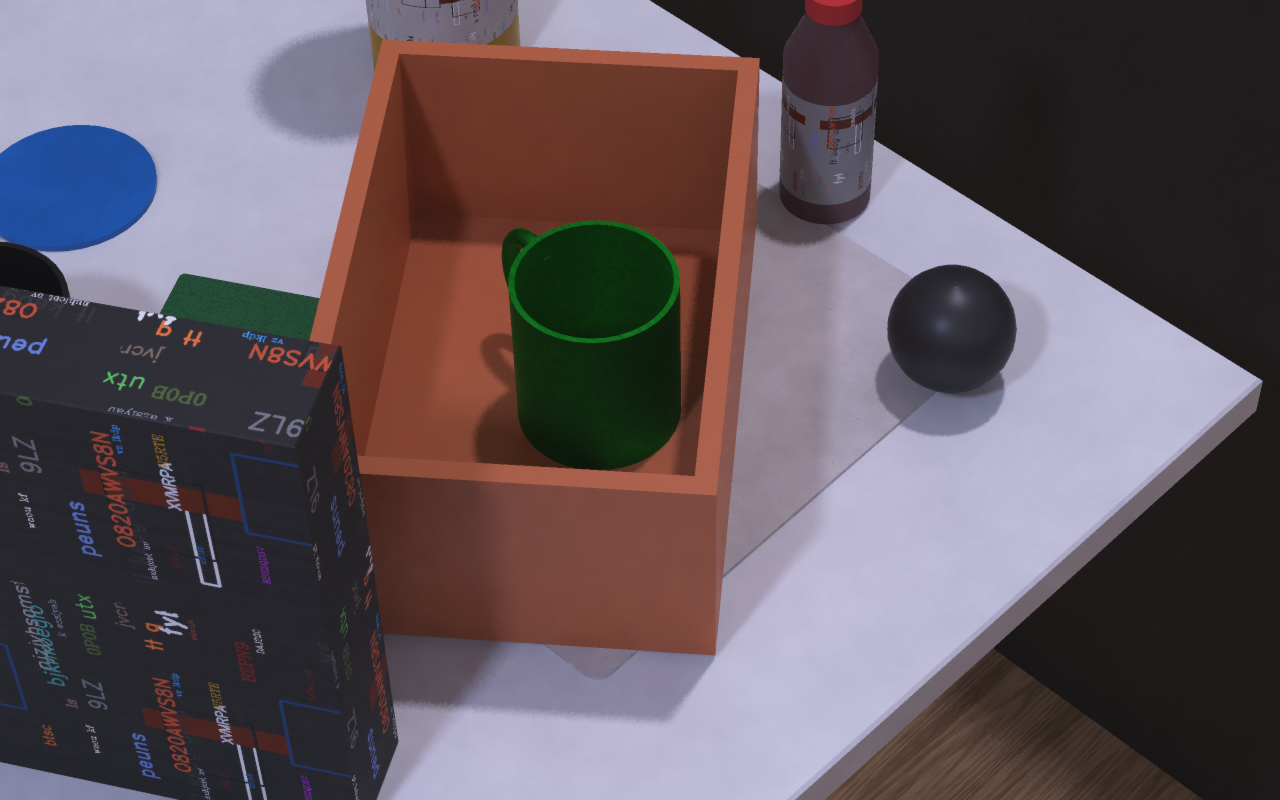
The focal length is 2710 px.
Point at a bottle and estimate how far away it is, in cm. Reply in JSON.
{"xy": [828, 113], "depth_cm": 144.5}
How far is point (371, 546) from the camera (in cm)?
127.1
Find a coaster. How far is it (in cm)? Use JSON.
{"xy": [73, 187], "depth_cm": 153.5}
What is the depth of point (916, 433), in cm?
140.5
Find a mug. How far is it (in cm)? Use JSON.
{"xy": [594, 378], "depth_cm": 133.3}
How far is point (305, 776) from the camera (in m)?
1.217
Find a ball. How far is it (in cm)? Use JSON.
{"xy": [951, 329], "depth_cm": 137.2}
